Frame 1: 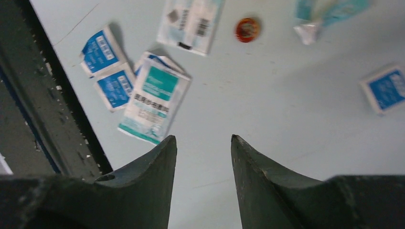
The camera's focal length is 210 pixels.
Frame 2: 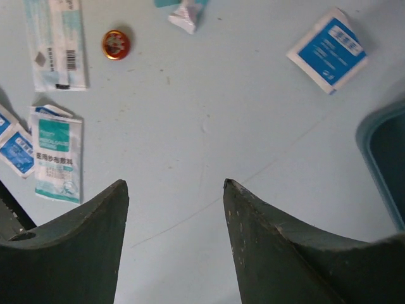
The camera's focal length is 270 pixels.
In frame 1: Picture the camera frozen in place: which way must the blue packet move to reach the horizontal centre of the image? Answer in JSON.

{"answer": "right"}

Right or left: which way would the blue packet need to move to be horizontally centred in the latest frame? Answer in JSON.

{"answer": "left"}

